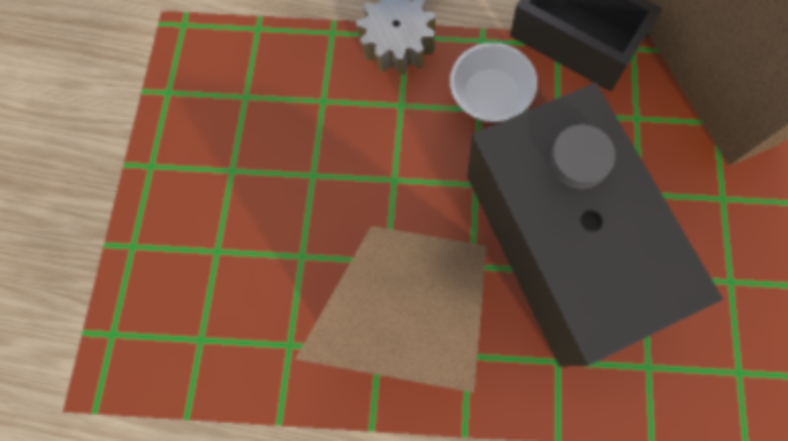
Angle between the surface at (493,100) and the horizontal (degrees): 0°
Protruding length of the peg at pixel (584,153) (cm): 1.1 centimeters
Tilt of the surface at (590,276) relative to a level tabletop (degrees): 0°
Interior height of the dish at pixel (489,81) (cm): 1.8 centimeters
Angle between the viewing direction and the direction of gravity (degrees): 14°
